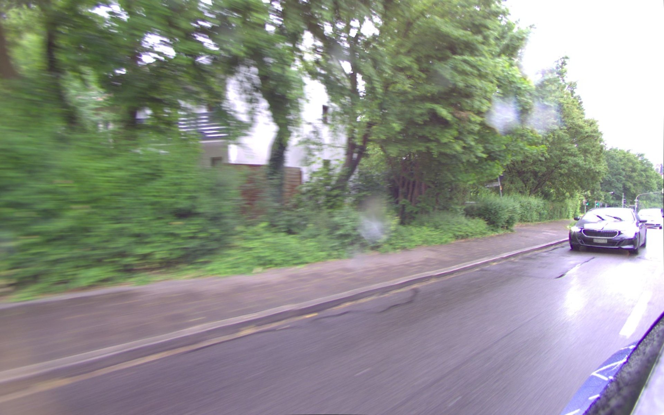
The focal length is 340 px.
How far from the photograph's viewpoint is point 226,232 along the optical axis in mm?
7673

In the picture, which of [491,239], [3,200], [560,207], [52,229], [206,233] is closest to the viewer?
[3,200]

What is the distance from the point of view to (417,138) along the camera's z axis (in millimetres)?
9414

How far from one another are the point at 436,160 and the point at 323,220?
393 centimetres

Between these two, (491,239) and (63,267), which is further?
(491,239)

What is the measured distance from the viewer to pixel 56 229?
4.55m

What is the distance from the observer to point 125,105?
6432 mm

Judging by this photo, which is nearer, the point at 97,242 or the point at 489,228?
the point at 97,242

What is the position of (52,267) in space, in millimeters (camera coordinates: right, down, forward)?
(-3731, 833, 4662)

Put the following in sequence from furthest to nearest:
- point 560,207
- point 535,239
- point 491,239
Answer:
point 560,207, point 535,239, point 491,239

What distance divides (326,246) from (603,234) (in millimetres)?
9833

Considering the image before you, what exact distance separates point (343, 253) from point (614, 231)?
9.42m

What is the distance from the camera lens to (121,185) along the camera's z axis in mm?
5106

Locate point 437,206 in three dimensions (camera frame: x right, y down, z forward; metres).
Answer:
(5.15, 0.13, 15.97)

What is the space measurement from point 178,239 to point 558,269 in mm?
8348

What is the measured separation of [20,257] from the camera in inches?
174

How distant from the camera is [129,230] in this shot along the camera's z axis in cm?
518

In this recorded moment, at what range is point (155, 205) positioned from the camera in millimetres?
5408

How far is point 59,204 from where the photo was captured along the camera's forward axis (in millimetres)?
4597

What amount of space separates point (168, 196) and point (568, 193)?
4293 cm

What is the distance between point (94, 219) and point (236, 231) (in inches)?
111

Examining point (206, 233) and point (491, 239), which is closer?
point (206, 233)

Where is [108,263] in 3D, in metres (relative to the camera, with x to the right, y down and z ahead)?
(-3.34, 0.88, 5.22)
